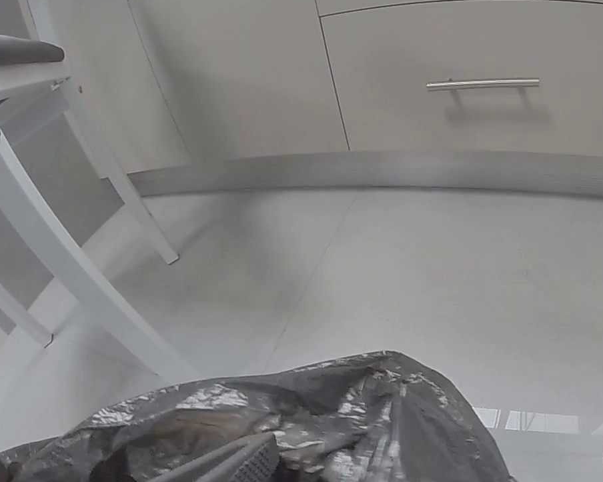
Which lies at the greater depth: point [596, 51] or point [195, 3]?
Point [195, 3].
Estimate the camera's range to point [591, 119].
35.4 centimetres.
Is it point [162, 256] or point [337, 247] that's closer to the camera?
Point [337, 247].
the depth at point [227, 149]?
72.4 centimetres.
